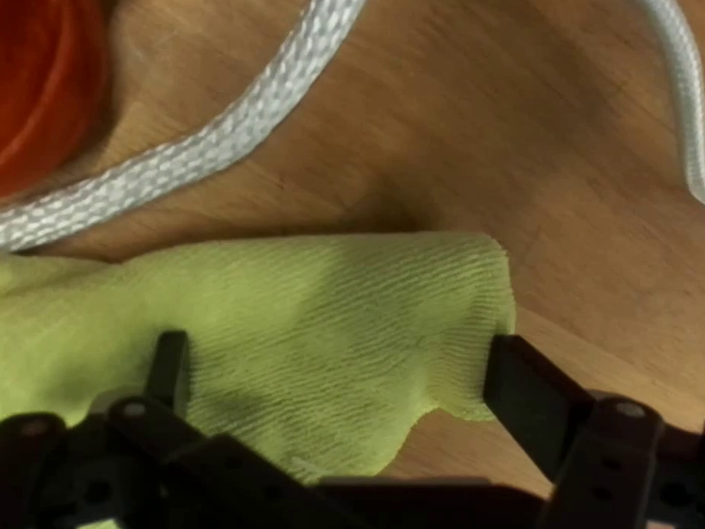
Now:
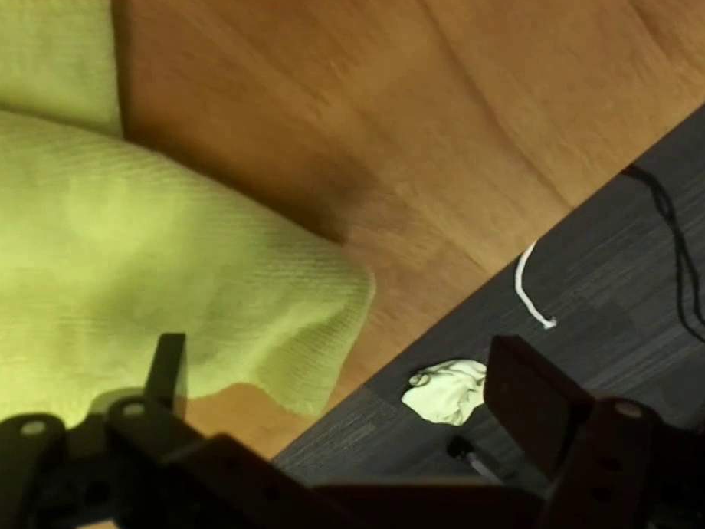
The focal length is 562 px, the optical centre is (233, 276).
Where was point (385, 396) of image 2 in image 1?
out of view
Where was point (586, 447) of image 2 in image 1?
on the gripper
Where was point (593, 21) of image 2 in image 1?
out of view
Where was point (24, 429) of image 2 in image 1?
on the gripper
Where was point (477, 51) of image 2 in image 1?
out of view
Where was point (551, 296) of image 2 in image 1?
out of view
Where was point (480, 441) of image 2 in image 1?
out of view
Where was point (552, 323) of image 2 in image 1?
out of view
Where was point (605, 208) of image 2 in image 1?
out of view
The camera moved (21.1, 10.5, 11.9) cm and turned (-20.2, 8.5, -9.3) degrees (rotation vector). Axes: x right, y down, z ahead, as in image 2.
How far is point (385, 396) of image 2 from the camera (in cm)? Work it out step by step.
In image 1: out of view, so can't triangulate
Depth by eye: about 152.8 cm
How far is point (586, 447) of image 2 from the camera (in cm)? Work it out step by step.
In image 1: it moves with the camera, so can't triangulate
Depth by eye: about 9.6 cm
